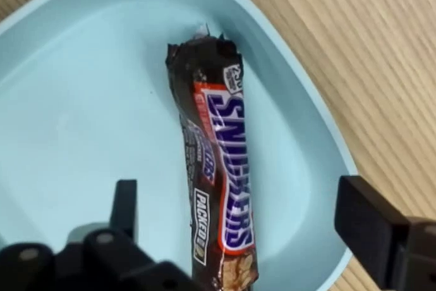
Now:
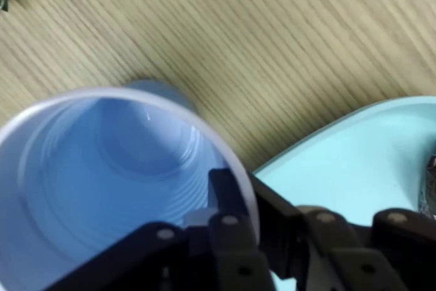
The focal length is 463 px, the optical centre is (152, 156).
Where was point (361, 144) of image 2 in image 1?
[105, 38]
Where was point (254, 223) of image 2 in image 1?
on the gripper
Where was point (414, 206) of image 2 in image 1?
[178, 119]
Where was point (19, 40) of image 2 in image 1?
out of view
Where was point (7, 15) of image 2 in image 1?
out of view
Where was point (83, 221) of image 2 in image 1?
out of view
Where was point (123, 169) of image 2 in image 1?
out of view
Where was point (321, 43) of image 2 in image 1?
out of view
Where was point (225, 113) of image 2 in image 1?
out of view
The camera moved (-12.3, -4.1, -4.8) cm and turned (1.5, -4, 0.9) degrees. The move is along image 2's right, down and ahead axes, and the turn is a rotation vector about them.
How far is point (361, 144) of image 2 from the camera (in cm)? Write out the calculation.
In image 1: (105, 38)
Lens distortion: small
Without the rotation = (105, 38) rotated by (-1.5, 4, -0.9) degrees = (136, 52)
Shift in x = 136 − 361 = -225 px
Pixels from centre = 136 − 152 = -16 px
Depth = (focal length × move right − pixels from centre × move ahead) / shift = (463 × (-12.3) − (-16) × (-4.8)) / (-225) = (-5694.9 − 76.8) / (-225) = -5771.7 / (-225) = 25.7 cm
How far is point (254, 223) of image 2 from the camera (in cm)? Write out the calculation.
In image 1: it moves with the camera, so can't triangulate
Depth ≈ 13.8 cm
